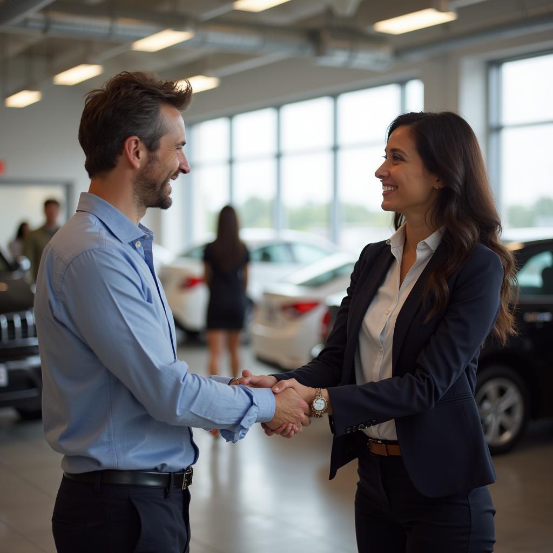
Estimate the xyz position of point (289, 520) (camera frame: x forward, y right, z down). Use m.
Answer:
(4.57, 0.08, 1.40)

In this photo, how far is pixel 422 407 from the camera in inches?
83.7

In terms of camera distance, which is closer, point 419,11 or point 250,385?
point 250,385

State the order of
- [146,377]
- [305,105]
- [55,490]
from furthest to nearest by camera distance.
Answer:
[305,105], [55,490], [146,377]

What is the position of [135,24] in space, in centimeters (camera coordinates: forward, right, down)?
(958, -169, -302)

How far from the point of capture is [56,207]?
9320mm

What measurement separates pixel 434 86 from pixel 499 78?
945 millimetres

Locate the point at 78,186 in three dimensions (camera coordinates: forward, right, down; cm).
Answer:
(1895, -470, -214)

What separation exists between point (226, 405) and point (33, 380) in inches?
183

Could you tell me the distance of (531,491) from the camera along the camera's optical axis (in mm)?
5043

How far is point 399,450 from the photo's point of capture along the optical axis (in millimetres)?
2205

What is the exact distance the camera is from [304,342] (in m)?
7.64

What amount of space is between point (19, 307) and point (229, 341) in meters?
2.02

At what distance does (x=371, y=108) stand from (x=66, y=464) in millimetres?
12476

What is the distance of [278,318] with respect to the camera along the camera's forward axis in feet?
26.0

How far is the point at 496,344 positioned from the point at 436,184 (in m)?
3.73

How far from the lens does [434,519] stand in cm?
214

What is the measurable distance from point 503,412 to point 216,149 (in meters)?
13.0

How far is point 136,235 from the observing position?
6.59 feet

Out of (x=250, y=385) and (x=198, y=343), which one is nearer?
(x=250, y=385)

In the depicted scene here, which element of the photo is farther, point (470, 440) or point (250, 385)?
point (250, 385)

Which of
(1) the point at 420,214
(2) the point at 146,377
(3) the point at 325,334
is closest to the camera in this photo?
(2) the point at 146,377

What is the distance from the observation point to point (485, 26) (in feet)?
33.3
